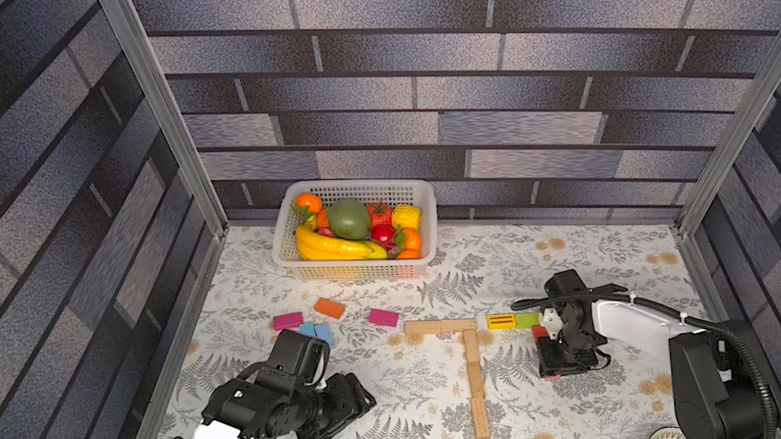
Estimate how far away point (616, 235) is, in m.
1.211
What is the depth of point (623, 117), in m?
1.060
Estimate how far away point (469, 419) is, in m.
0.913
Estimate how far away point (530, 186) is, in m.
1.206
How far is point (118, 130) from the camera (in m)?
0.882
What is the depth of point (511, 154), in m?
1.132
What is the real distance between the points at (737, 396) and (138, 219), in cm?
100.7
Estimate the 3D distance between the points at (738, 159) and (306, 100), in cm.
94.7
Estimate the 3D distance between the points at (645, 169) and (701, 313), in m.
0.356
